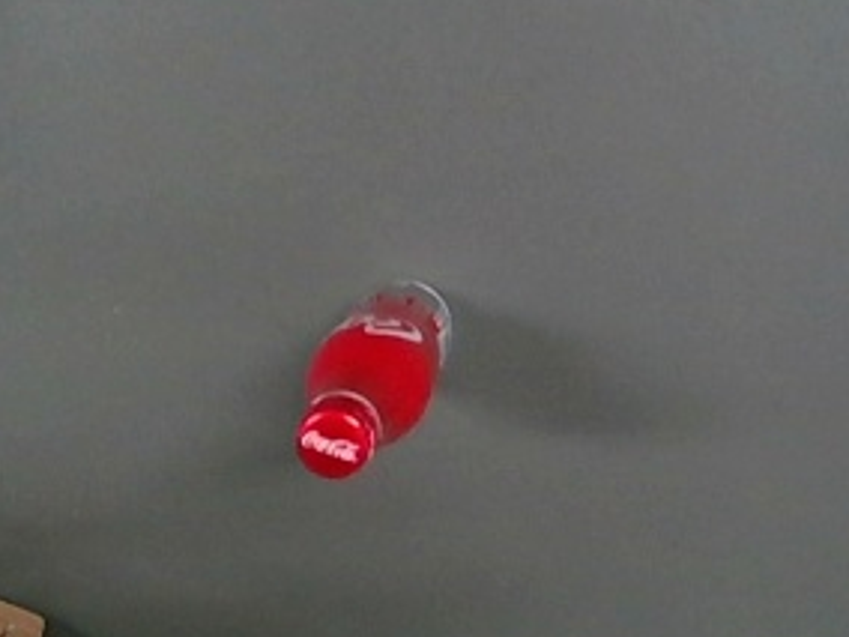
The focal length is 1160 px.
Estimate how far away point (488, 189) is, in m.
0.584
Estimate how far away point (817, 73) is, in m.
0.573
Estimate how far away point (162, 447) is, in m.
0.607
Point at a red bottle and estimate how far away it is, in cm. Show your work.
Position in the image: (378, 366)
Endpoints: (317, 352), (427, 407)
Span in the image = √((427 − 317)² + (407 − 352)²) = 123 px
True span ≈ 5.1 cm
Depth = focal length × true span ÷ span in the image = 1160 × 5.1 ÷ 123 = 48.1 cm
